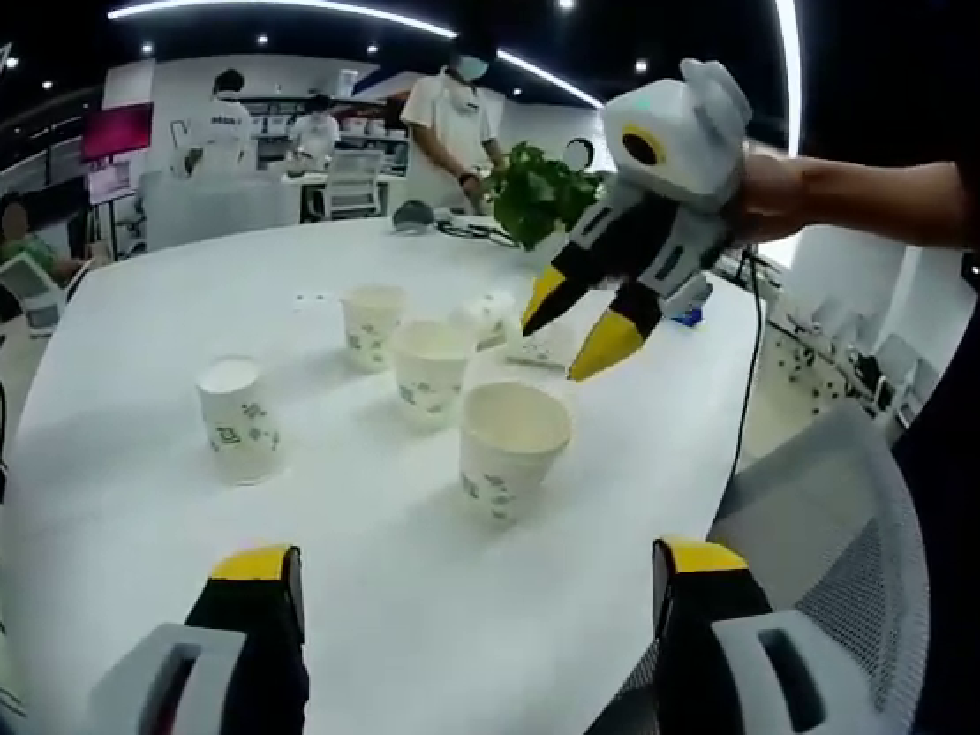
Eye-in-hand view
Lengthwise, the white paper cup at 514,426 comes in at around 9.0 centimeters.
The potted green plant at 542,197 and the white paper cup at 514,426 are 66.5 centimeters apart.
Looking at the potted green plant at 542,197 and the white paper cup at 514,426, the camera sits closer to the white paper cup.
The white paper cup at 514,426 has a width of 6.3 centimeters.
